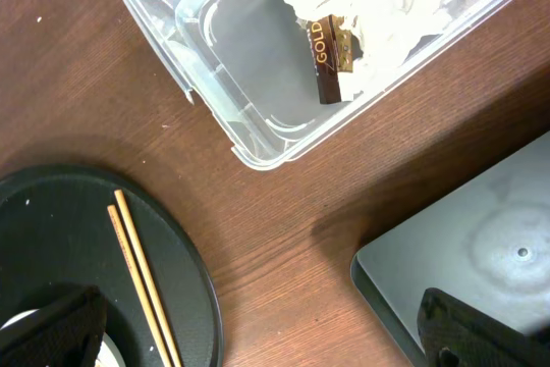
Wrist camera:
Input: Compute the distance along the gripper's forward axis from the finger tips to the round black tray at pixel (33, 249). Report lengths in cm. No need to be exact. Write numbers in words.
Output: twenty-five centimetres
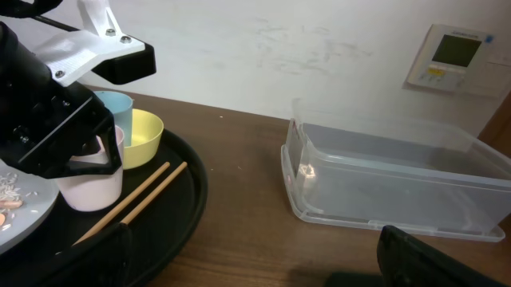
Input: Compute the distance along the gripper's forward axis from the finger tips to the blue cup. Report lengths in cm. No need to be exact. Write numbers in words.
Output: twenty-eight centimetres
